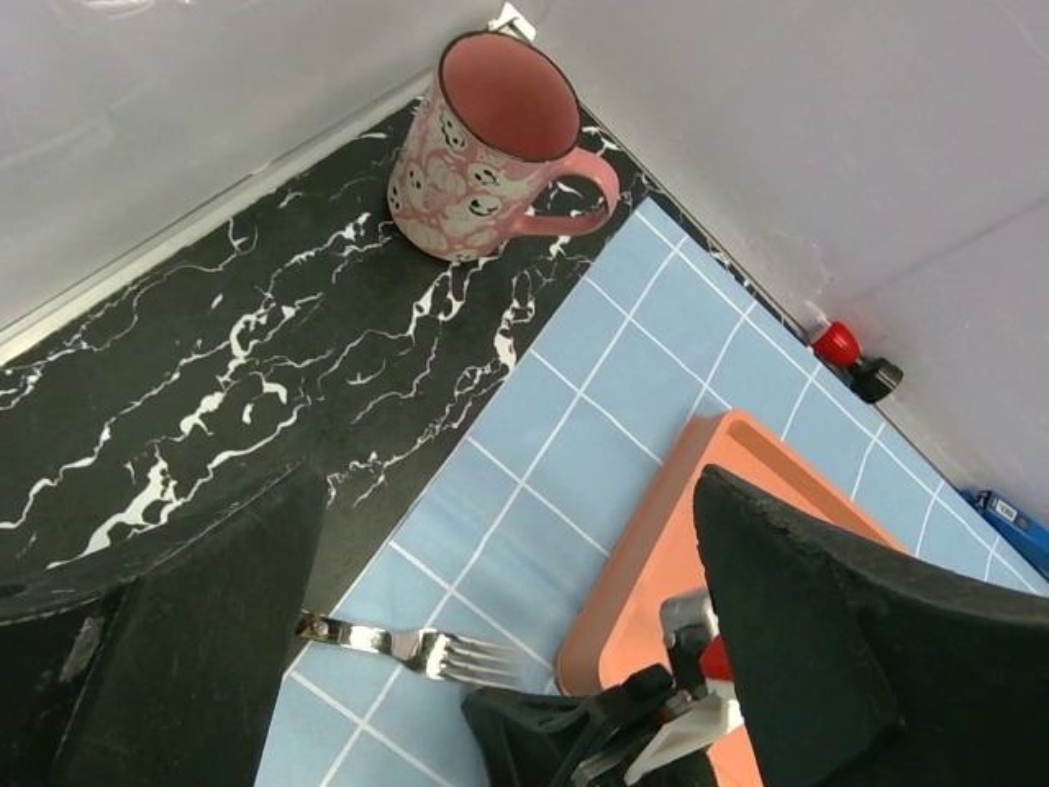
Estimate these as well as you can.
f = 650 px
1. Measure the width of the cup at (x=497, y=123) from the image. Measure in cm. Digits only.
11.7
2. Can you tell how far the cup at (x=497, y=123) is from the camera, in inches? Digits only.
14.6
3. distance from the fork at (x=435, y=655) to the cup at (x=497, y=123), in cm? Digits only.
30.3
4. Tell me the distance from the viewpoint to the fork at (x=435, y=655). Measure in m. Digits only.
0.354
